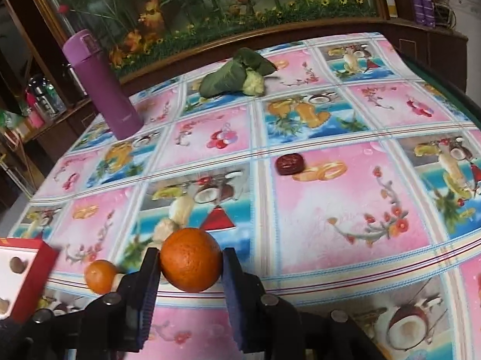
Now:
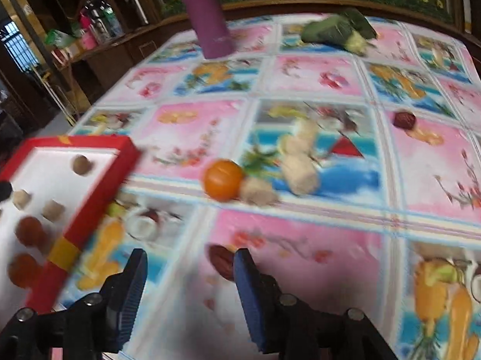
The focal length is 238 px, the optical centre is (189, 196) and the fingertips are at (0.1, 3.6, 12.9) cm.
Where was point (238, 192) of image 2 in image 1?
[112, 287]
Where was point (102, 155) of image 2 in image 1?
[30, 254]
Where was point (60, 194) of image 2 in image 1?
[5, 290]
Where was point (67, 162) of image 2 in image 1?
[7, 261]
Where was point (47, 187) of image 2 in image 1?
out of view
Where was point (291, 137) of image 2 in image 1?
[166, 220]
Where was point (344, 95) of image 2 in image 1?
[228, 154]
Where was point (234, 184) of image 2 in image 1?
[108, 280]
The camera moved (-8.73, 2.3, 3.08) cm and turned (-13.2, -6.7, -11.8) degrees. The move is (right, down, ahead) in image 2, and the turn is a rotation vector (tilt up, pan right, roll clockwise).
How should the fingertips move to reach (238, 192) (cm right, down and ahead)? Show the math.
Match in image 1: (112, 287)
Lens distortion: too large to triangulate
Estimated depth ≈ 16.8 cm
Right of the camera = (x - centre x) × depth / focal length = (238 - 189) × 16.8 / 238 = 3.5 cm
Down from the camera = (y - centre y) × depth / focal length = (192 - 196) × 16.8 / 238 = -0.3 cm
From the fingertips = (right, down, depth) - fingertips = (3.5, -0.3, 16.8) - (0.1, 3.6, 12.9) = (3.4, -3.9, 3.9) cm
Between the fingers? no
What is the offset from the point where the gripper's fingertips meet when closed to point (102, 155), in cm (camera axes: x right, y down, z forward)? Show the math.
Match in image 1: (30, 254)
Lens distortion: too large to triangulate
Estimated depth ≈ 27.7 cm
Right of the camera ≈ -10.7 cm
Down from the camera ≈ -5.0 cm
From the fingertips = (right, down, depth) - fingertips = (-10.7, -5.0, 27.7) - (0.1, 3.6, 12.9) = (-10.8, -8.6, 14.8) cm
Between the fingers? no
